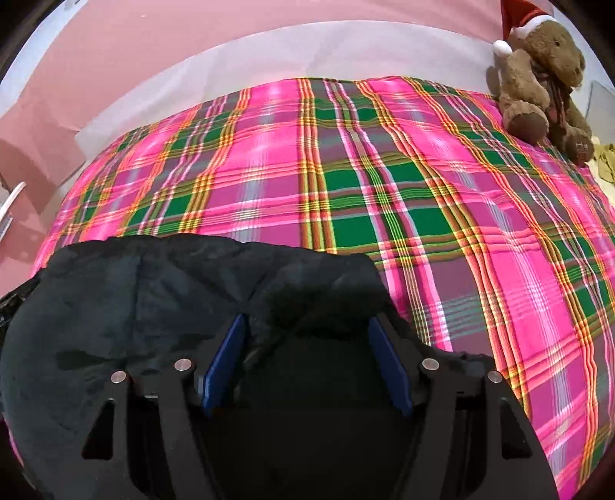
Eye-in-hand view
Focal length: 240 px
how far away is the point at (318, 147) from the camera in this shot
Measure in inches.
I'd estimate 11.7in.
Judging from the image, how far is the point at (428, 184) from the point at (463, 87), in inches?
About 21.1in apart.
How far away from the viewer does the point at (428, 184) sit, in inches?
About 8.9in.
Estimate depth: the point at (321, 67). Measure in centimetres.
Its depth is about 44.5cm.
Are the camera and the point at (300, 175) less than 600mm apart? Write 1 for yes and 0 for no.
1
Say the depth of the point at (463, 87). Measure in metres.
0.417m.
